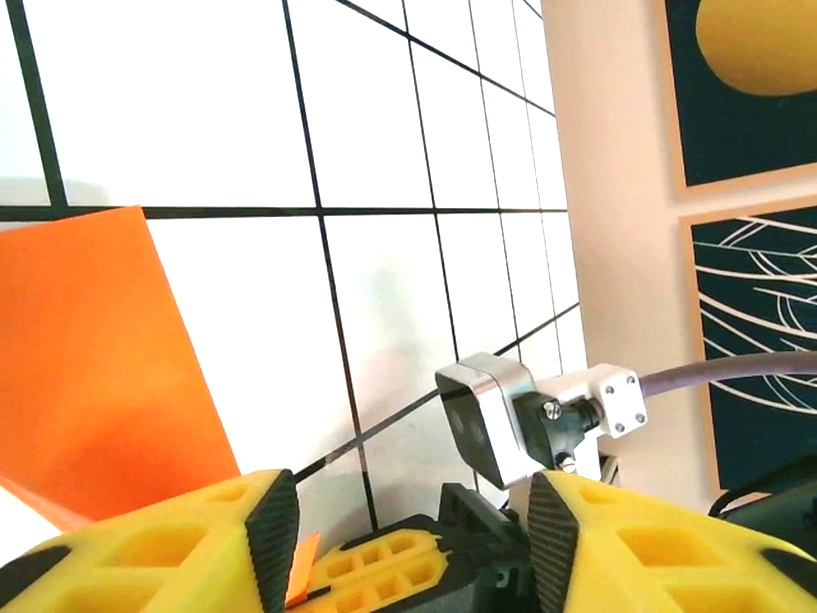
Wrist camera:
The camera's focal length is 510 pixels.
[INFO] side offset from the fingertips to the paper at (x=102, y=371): left 7.9 cm
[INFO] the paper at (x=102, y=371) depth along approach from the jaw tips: 3.9 cm
